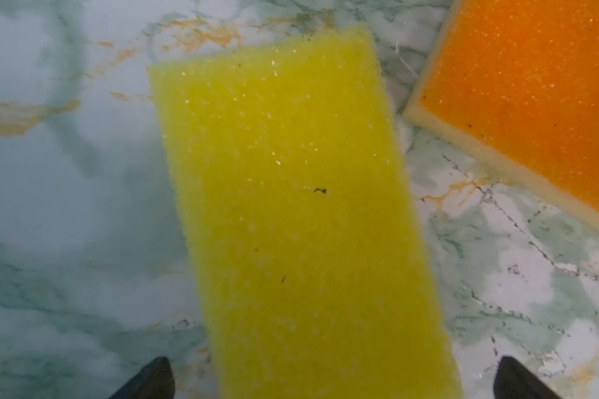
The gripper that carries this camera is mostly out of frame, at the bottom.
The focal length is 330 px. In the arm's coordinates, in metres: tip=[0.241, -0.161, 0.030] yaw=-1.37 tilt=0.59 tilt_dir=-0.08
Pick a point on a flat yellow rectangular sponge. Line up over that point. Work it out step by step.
Flat yellow rectangular sponge: pixel (299, 248)
Going straight down, the gripper lands at: (325, 372)
Gap right in the image ≈ -0.007 m
Gap up in the image ≈ 0.034 m
Image right, in the arm's axes = (cos(yaw), sin(yaw)) = (cos(-1.37), sin(-1.37)) = (0.199, -0.980)
Image up, in the arm's axes = (-sin(yaw), cos(yaw)) = (0.980, 0.199)
Move = gap right × image right + gap up × image up = -0.007 × (0.199, -0.980) + 0.034 × (0.980, 0.199) = (0.032, 0.014) m
New position = tip + move = (0.241, -0.161) + (0.032, 0.014) = (0.273, -0.147) m
Distance to move = √(0.032² + 0.014²) = 0.035 m
Already lined up (within 0.02 m)? 0.035 ≥ 0.02, so no
